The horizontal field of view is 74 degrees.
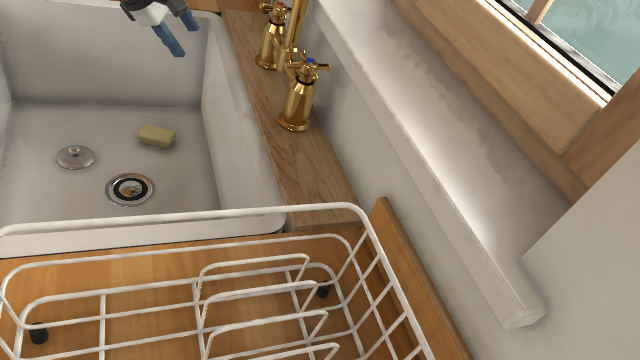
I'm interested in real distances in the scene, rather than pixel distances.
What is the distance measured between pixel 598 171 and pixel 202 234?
422 mm

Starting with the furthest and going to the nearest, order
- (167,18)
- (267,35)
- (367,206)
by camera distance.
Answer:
1. (167,18)
2. (267,35)
3. (367,206)

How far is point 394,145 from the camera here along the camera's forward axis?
473mm

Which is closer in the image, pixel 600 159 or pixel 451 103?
pixel 600 159

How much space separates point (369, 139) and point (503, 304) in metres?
0.298

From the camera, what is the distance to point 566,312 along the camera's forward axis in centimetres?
32.2

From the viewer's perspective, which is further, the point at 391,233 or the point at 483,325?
the point at 391,233

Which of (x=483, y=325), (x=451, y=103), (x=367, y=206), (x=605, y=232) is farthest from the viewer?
(x=367, y=206)

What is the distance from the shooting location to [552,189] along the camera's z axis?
0.453 meters

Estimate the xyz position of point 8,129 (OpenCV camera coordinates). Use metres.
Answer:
(-0.617, -0.100, 0.847)

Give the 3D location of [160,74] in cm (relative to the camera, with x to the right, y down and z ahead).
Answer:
(-35.9, -23.8, 96.2)

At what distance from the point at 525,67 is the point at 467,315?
26.7 centimetres

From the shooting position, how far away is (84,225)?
0.344 m

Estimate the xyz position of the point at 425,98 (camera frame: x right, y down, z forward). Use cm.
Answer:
(12.9, -9.9, 52.1)

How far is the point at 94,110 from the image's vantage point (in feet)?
3.111

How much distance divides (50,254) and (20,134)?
0.528 metres

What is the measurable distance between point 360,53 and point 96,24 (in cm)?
58.8

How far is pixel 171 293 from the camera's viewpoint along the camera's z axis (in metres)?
0.453

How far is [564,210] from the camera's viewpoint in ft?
1.418

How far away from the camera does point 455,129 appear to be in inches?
19.22

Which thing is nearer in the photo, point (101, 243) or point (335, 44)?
point (101, 243)

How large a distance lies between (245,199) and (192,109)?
46.6 cm

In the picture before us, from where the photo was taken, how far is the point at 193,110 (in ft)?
3.403
